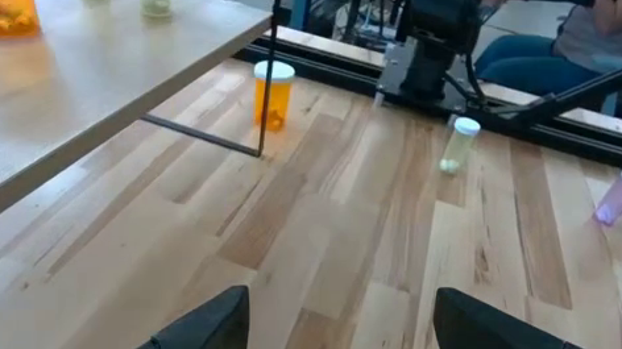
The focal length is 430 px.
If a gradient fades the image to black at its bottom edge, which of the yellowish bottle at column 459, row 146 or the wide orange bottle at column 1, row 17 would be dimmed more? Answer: The yellowish bottle
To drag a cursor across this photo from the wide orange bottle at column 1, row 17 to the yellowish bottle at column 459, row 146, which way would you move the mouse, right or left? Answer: Right
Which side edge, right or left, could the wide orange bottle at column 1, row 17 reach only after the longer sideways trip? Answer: Right
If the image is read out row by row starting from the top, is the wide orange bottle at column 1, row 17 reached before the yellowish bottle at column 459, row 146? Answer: Yes
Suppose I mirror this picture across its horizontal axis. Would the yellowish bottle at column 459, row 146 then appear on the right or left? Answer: Right
